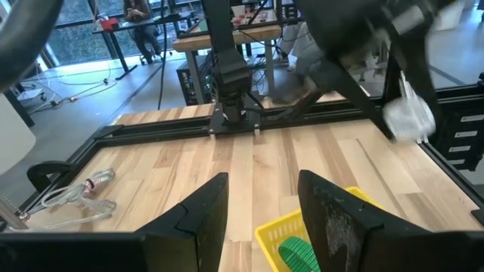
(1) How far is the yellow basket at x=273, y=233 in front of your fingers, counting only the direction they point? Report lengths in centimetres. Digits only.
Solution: 14.9
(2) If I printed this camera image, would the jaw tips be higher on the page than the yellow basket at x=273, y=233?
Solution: yes
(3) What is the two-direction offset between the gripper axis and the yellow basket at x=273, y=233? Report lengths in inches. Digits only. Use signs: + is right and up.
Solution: +1.0, -6.3
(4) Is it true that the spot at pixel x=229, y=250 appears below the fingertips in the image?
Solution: yes
